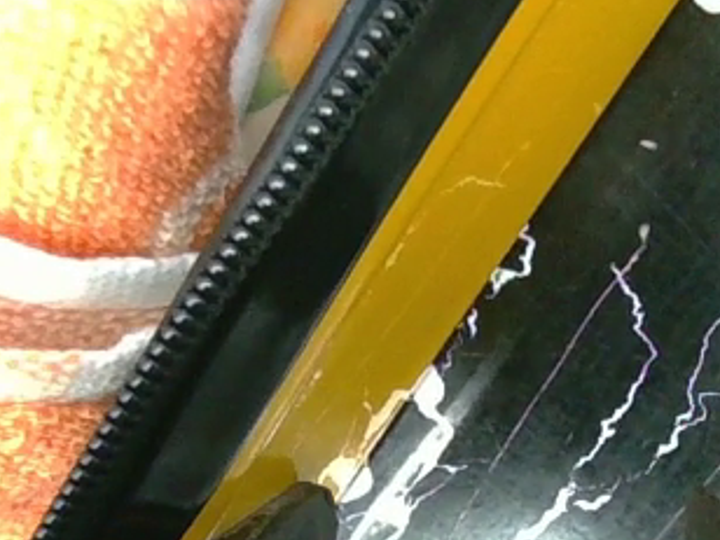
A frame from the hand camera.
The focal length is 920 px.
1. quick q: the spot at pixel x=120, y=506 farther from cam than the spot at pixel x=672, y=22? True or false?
false
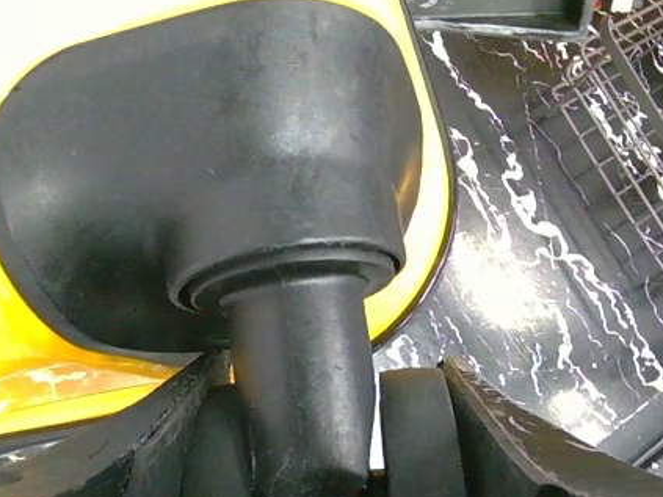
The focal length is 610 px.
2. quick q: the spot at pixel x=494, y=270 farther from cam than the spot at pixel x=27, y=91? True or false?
true
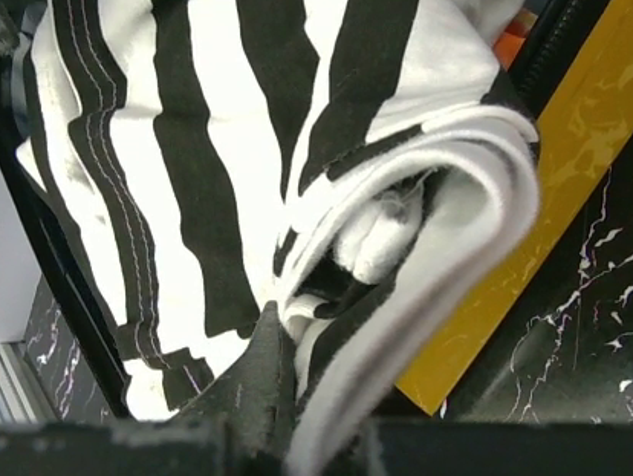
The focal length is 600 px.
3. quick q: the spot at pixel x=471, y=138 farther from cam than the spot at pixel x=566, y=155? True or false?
false
